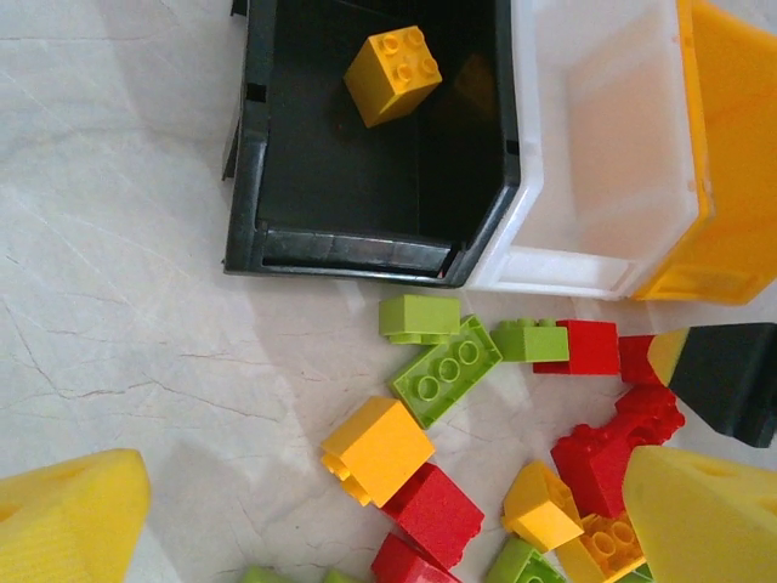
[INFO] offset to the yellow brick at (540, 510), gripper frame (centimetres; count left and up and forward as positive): (-9, -14, +11)
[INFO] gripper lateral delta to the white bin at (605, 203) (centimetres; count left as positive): -14
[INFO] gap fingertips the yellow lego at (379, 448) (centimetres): 13
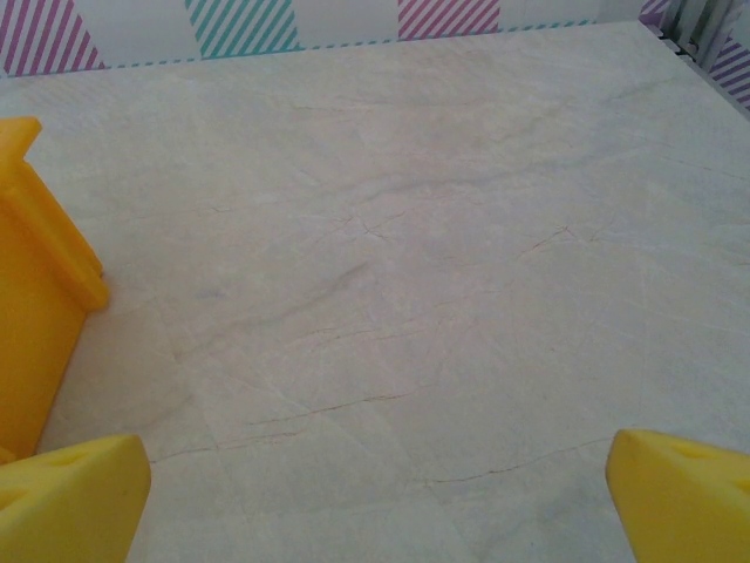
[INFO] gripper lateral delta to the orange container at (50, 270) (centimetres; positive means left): +13
